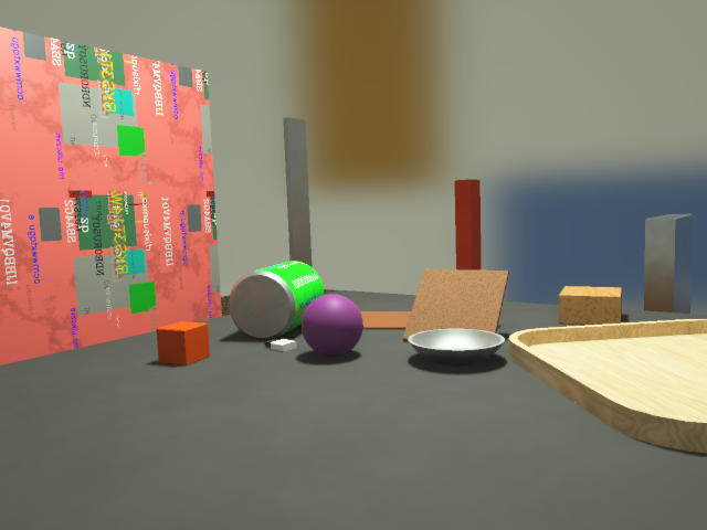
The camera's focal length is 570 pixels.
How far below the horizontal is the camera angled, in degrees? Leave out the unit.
6
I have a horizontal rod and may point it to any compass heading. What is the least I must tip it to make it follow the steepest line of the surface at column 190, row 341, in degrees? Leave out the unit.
90
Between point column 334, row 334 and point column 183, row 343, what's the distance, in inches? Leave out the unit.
5.3
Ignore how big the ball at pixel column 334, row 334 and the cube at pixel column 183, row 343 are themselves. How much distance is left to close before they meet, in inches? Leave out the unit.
3.5
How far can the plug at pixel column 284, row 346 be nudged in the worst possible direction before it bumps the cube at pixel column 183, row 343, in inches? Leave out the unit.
2.2
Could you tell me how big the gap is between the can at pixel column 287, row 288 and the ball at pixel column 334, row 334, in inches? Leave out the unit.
1.8
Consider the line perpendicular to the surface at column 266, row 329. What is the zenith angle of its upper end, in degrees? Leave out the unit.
90
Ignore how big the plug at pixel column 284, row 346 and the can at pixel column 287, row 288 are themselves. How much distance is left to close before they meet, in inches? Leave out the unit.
0.5
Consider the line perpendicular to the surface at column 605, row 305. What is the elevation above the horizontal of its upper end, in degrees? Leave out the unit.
0
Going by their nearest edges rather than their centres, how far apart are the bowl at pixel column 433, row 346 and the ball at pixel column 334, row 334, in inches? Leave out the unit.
1.7
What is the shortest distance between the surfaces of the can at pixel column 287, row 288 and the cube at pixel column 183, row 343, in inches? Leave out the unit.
2.4
